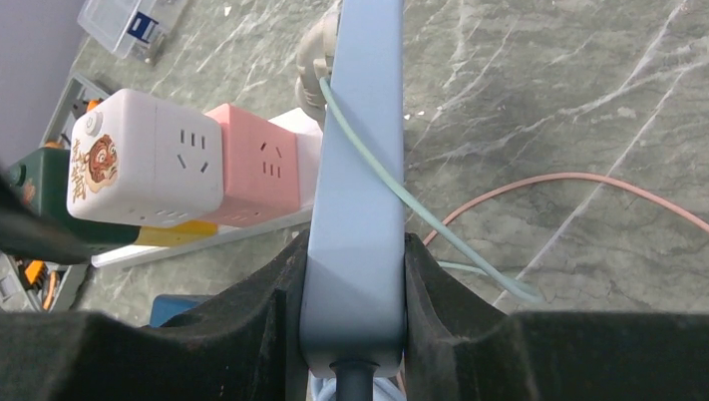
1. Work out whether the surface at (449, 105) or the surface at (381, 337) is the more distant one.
the surface at (449, 105)
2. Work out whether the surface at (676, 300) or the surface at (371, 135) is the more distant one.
the surface at (676, 300)
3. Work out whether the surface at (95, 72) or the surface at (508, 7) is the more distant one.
the surface at (95, 72)
